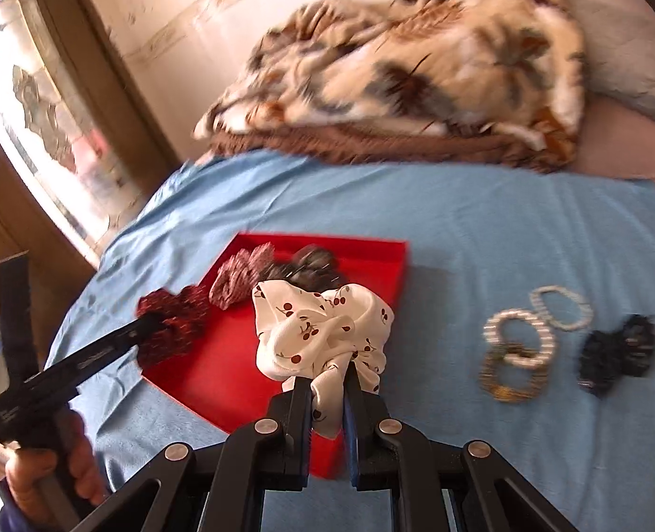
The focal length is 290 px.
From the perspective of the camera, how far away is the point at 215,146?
29.69 inches

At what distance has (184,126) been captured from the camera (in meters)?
1.059

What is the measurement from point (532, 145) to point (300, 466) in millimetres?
530

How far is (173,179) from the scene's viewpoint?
72.8cm

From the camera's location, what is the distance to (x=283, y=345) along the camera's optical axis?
0.105 metres

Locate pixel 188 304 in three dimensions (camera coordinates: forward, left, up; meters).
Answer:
(0.249, 0.131, -0.034)

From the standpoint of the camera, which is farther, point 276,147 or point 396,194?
point 276,147

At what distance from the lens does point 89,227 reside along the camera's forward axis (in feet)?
2.647

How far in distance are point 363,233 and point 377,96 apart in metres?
0.234

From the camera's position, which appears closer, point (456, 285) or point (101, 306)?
point (456, 285)

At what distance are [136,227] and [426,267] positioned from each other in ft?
2.268

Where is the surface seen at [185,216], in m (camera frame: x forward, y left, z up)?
(0.574, 0.308, 0.113)

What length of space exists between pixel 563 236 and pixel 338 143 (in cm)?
41.3

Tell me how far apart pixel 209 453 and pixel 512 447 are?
22.0 cm

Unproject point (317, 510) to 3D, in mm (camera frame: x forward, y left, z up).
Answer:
(164, 7, -186)

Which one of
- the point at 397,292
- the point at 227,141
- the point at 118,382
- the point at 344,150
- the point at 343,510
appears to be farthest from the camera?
the point at 227,141

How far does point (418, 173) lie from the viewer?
17.59 inches

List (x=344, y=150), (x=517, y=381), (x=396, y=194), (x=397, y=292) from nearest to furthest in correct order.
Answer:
1. (x=517, y=381)
2. (x=397, y=292)
3. (x=396, y=194)
4. (x=344, y=150)

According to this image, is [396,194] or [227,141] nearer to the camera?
[396,194]

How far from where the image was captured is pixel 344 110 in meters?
0.446

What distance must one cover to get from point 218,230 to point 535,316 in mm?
484

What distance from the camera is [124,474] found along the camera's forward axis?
20.8 cm

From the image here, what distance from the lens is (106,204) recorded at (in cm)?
86.2
